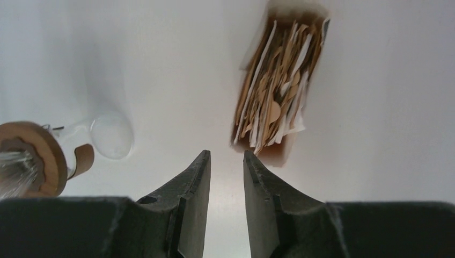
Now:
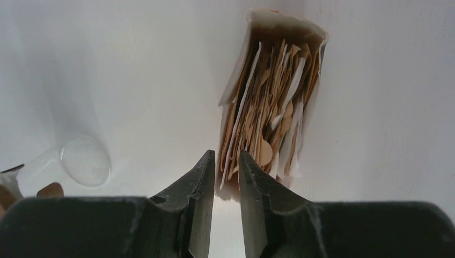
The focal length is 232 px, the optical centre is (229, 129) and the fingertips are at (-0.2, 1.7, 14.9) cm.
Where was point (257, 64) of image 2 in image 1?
[271, 43]
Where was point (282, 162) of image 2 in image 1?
[288, 119]
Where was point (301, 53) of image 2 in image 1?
[309, 31]
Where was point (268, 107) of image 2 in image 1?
[279, 75]
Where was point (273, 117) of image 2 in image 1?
[282, 83]
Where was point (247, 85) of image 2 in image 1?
[261, 61]
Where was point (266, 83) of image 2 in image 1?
[279, 55]
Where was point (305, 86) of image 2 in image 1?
[310, 58]
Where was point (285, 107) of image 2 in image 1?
[293, 76]
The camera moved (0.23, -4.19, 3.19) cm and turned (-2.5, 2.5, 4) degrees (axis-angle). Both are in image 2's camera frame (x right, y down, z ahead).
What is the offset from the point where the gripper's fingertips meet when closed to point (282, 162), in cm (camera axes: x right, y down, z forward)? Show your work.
Same point in image 1: (288, 119)
Lens distortion: small
With the camera's turn undone = (288, 119) rotated by (2.5, -2.5, -4) degrees = (276, 105)
Shift in y = 105 - 162 = -57 px
Pixels from centre = 105 - 129 = -24 px
Depth = (focal length · move down - pixels from centre · move ahead) / shift = (232 · (-4.19) - (-24) · 3.19) / (-57) = (-972.08 - (-76.56)) / (-57) = -895.52 / (-57) = 15.7 cm
Right of the camera = (x - centre x) · depth / focal length = (282 - 229) · 15.7 / 232 = 3.6 cm
Down from the camera = (y - centre y) · depth / focal length = (162 - 129) · 15.7 / 232 = 2.2 cm
From the fingertips = (right, down, depth) - fingertips = (3.6, 2.2, 15.7) - (-0.2, 1.7, 14.9) = (3.8, 0.5, 0.8) cm
Between the fingers? maybe
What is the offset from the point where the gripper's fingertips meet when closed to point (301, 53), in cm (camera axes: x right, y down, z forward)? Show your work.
Same point in image 1: (309, 31)
Lens distortion: small
With the camera's turn undone = (309, 31) rotated by (2.5, -2.5, -4) degrees = (292, 15)
Shift in y = 15 - 53 = -38 px
Pixels from centre = 15 - 129 = -114 px
Depth = (focal length · move down - pixels from centre · move ahead) / shift = (232 · (-4.19) - (-114) · 3.19) / (-38) = (-972.08 - (-363.66)) / (-38) = -608.42 / (-38) = 16.0 cm
Right of the camera = (x - centre x) · depth / focal length = (301 - 229) · 16.0 / 232 = 5.0 cm
Down from the camera = (y - centre y) · depth / focal length = (53 - 129) · 16.0 / 232 = -5.2 cm
From the fingertips = (right, down, depth) - fingertips = (5.0, -5.2, 16.0) - (-0.2, 1.7, 14.9) = (5.2, -6.9, 1.1) cm
Between the fingers? no
